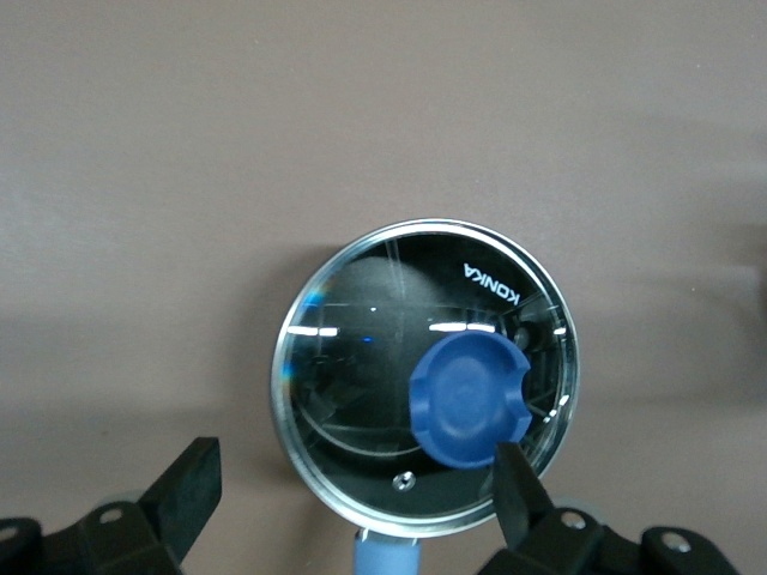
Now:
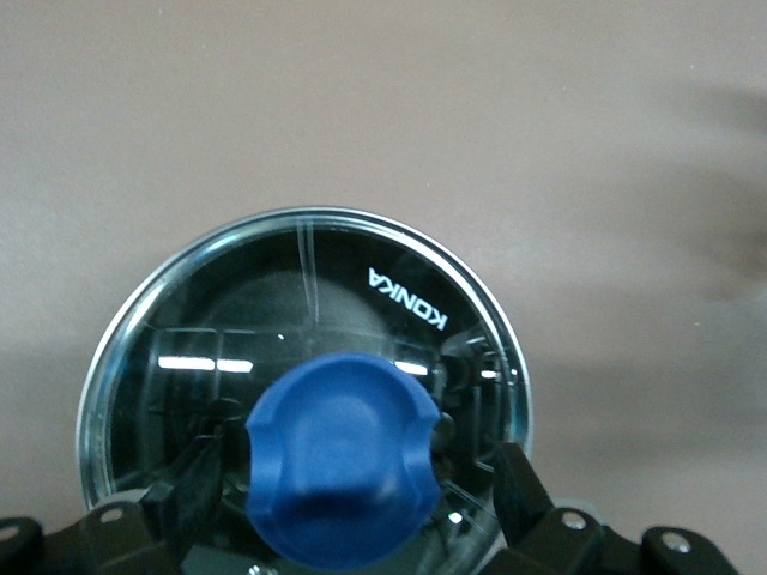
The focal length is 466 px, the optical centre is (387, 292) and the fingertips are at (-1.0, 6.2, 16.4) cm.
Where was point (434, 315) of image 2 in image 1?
[511, 295]
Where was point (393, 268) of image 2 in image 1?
[481, 262]
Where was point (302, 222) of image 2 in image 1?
[413, 231]
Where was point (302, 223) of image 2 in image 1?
[413, 232]
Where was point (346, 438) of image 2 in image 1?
[468, 384]
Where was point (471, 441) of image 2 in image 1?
[540, 381]
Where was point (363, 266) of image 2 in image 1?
[460, 262]
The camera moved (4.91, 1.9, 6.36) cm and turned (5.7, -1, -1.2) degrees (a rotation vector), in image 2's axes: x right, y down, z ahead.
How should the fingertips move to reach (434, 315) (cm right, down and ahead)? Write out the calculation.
Same point in image 1: (511, 295)
Lens distortion: small
Corrected for the turn = (511, 295) rotated by (-5.7, 1, 1.2) degrees = (520, 344)
Disparity in x = 520 - 434 = 86 px
Pixels from centre = 520 - 387 = 133 px
Depth = (focal length * move right - pixels from centre * move ahead) / disparity = (466 * 4.91 - 133 * 6.36) / 86 = (2288.06 - 845.88) / 86 = 1442.18 / 86 = 16.8 cm
Right of the camera = (x - centre x) * depth / focal length = (434 - 387) * 16.8 / 466 = 1.7 cm
Down from the camera = (y - centre y) * depth / focal length = (315 - 292) * 16.8 / 466 = 0.8 cm
Offset = (right, down, depth) - fingertips = (1.7, 0.8, 16.8) - (-1.0, 6.2, 16.4) = (2.7, -5.4, 0.4) cm
Between the fingers? no
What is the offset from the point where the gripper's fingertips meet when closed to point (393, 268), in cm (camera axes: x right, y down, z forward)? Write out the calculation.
Same point in image 1: (481, 262)
Lens distortion: small
Corrected for the turn = (481, 262) rotated by (-5.7, 1, 1.2) degrees = (490, 310)
Disparity in x = 490 - 393 = 97 px
Pixels from centre = 490 - 387 = 103 px
Depth = (focal length * move right - pixels from centre * move ahead) / disparity = (466 * 4.91 - 103 * 6.36) / 97 = (2288.06 - 655.08) / 97 = 1632.98 / 97 = 16.8 cm
Right of the camera = (x - centre x) * depth / focal length = (393 - 387) * 16.8 / 466 = 0.2 cm
Down from the camera = (y - centre y) * depth / focal length = (268 - 292) * 16.8 / 466 = -0.9 cm
Offset = (right, down, depth) - fingertips = (0.2, -0.9, 16.8) - (-1.0, 6.2, 16.4) = (1.2, -7.1, 0.4) cm
Between the fingers? no
